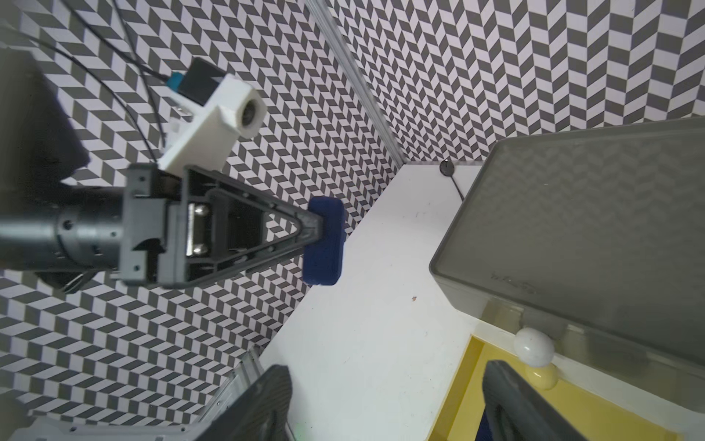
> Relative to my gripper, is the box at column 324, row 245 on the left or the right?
left
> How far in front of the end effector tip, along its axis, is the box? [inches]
3.6
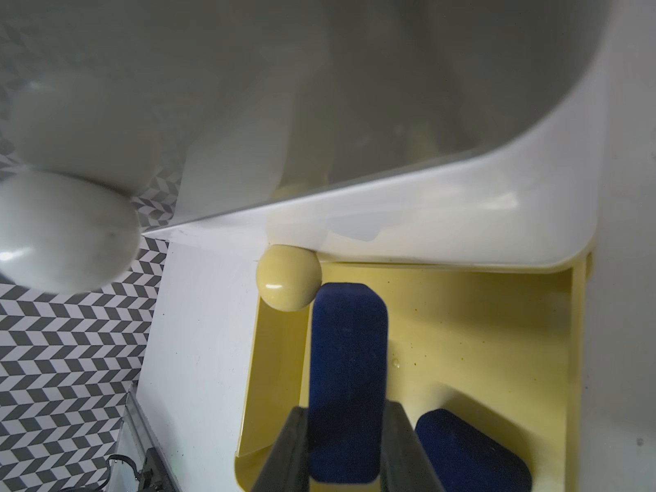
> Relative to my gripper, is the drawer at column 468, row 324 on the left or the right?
right
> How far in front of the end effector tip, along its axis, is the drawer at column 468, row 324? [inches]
2.6
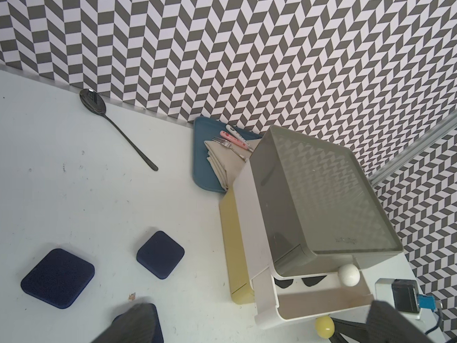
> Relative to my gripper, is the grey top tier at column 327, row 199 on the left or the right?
right
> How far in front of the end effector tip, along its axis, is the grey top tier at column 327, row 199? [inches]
8.8
